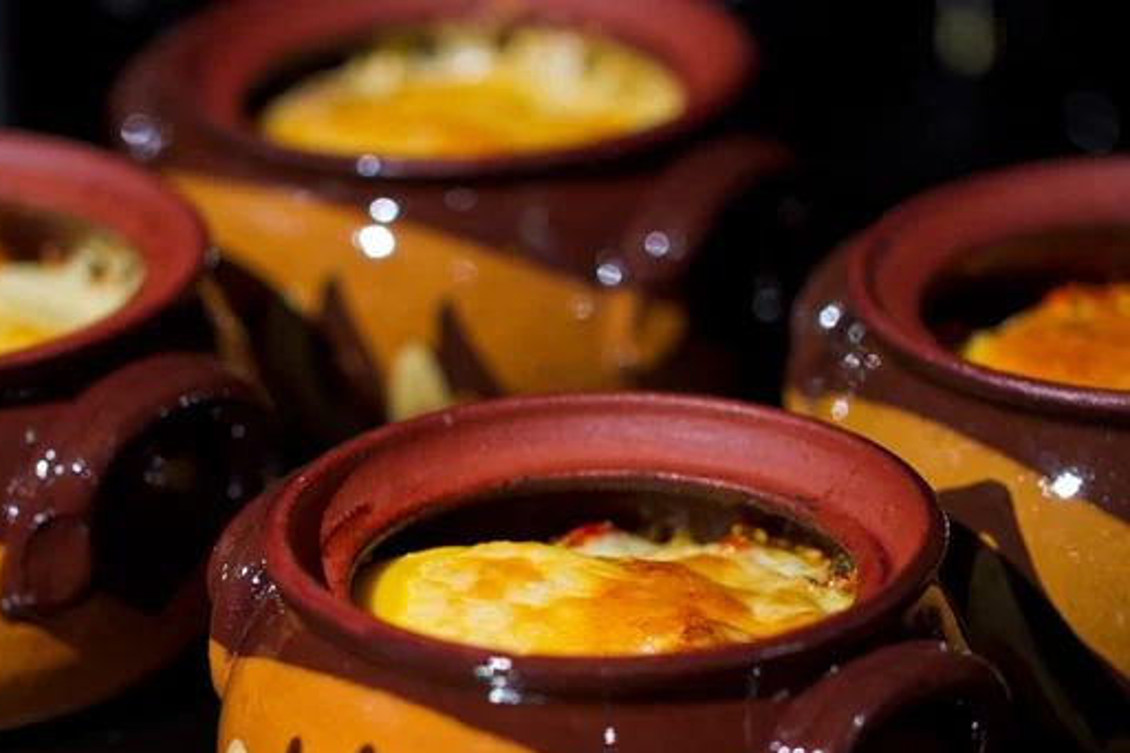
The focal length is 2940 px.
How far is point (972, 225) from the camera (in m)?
0.636
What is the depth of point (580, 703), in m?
0.475
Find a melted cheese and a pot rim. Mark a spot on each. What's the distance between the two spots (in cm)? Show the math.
Melted cheese: pixel (606, 593), depth ≈ 51.5 cm
Pot rim: pixel (606, 670), depth ≈ 46.9 cm
Difference in the image plane ≈ 1.0 cm
Depth difference = 51.5 - 46.9 = 4.6 cm
Total distance = √(difference in the image plane² + depth difference²) = √(1.0² + 4.6²) = 4.7 cm
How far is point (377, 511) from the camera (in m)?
0.538
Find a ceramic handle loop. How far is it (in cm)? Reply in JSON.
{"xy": [851, 725], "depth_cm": 46.8}
